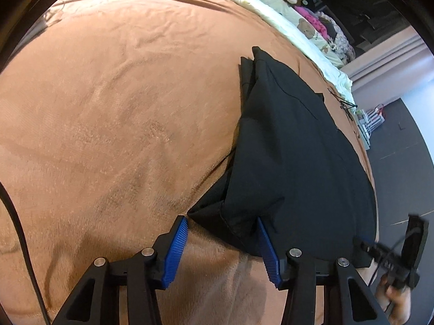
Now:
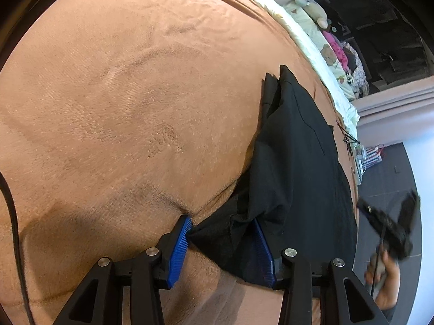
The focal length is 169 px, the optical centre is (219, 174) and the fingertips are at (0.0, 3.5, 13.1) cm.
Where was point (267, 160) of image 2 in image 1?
[254, 134]
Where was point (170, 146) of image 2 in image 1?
[158, 138]
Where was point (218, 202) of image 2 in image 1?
[213, 177]
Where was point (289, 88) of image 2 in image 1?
[262, 65]
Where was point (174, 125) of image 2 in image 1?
[159, 120]
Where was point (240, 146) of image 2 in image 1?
[226, 126]
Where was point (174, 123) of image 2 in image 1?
[159, 118]
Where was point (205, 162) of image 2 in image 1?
[195, 145]
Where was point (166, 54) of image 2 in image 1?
[141, 63]
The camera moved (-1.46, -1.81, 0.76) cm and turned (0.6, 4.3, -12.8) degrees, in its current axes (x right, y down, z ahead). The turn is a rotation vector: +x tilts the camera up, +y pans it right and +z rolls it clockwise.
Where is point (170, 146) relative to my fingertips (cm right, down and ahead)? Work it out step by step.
Same point in image 1: (158, 138)
Lens distortion: too large to triangulate
Depth ~ 11.1 cm
Right of the camera ~ -3.4 cm
Down from the camera ~ -1.9 cm
Offset = (right, down, depth) - fingertips = (-3.4, -1.9, 11.1) - (0.0, 3.5, 13.1) = (-3.4, -5.4, -2.0) cm
Would the fingertips close on that exact spot? no
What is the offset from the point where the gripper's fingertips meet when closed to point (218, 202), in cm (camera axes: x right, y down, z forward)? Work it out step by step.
Same point in image 1: (213, 177)
Lens distortion: small
Without the rotation = (213, 177) rotated by (-0.6, -4.3, 12.8) degrees = (200, 176)
Parallax in y = 176 - 202 = -26 px
Pixels from centre = 176 - 174 = 2 px
Depth = (focal length * move down - pixels from centre * move ahead) / parallax = (169 * (-1.81) - 2 * 0.76) / (-26) = (-305.89 - 1.52) / (-26) = -307.41 / (-26) = 11.8 cm
Right of the camera = (x - centre x) * depth / focal length = (218 - 219) * 11.8 / 169 = -0.1 cm
Down from the camera = (y - centre y) * depth / focal length = (202 - 174) * 11.8 / 169 = 2.0 cm
Offset = (right, down, depth) - fingertips = (-0.1, 2.0, 11.8) - (0.0, 3.5, 13.1) = (-0.1, -1.5, -1.3) cm
Would the fingertips close on that exact spot? maybe
